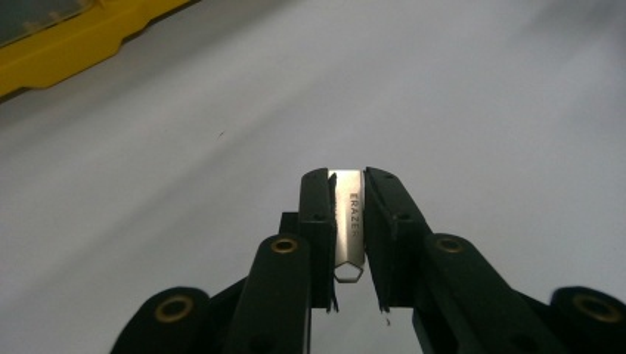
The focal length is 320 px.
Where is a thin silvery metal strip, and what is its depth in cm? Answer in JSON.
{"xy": [349, 188], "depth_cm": 9.5}
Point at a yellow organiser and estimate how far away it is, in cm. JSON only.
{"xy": [61, 34], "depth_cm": 19.1}
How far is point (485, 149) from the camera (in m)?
0.204
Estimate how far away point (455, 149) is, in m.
0.203
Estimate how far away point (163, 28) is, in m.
0.234
